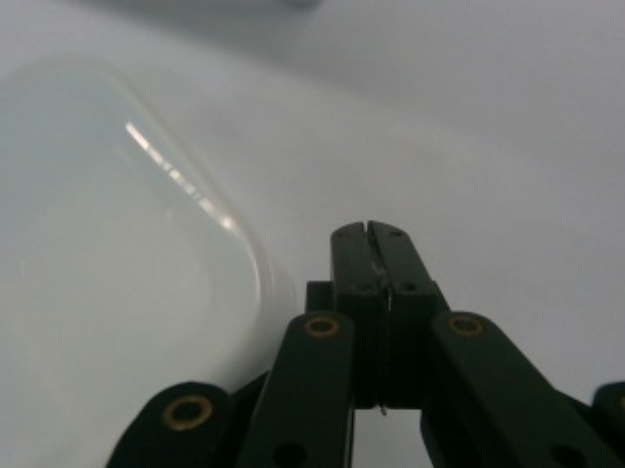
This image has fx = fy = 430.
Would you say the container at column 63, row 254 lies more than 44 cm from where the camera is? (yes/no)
No.
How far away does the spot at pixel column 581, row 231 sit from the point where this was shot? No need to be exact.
About 18 cm.
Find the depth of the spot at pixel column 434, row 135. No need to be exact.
The camera is 20 cm from the spot at pixel column 434, row 135.
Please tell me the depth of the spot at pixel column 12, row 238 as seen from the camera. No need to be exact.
Close to 20 cm.
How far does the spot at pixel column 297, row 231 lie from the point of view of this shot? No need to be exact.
It's 19 cm away.
